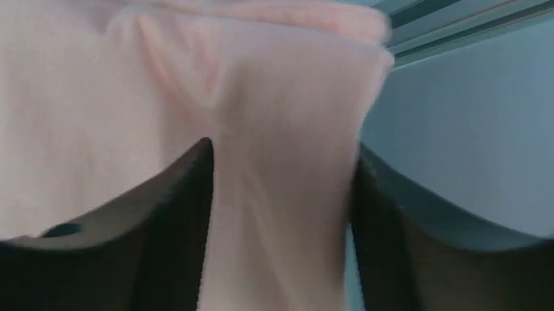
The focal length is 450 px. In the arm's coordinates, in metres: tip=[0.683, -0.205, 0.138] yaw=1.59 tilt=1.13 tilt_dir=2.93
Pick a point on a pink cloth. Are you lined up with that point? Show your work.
Pink cloth: at (77, 93)
Where the gripper would land if lowered vertically: (279, 154)
Offset right in the picture ≈ -0.063 m
Offset up in the picture ≈ 0.025 m
Picture right, in the arm's axes = (cos(yaw), sin(yaw)) = (cos(1.59), sin(1.59)) = (-0.019, 1.000)
Picture up, in the arm's axes = (-sin(yaw), cos(yaw)) = (-1.000, -0.019)
Move = offset right × picture right + offset up × picture up = -0.063 × (-0.019, 1.000) + 0.025 × (-1.000, -0.019) = (-0.024, -0.063) m
New position = tip + move = (0.683, -0.205) + (-0.024, -0.063) = (0.659, -0.268) m
Distance to move = √((-0.024)² + (-0.063)²) = 0.067 m
Lined up (within 0.02 m)? 0.067 ≥ 0.02, so no
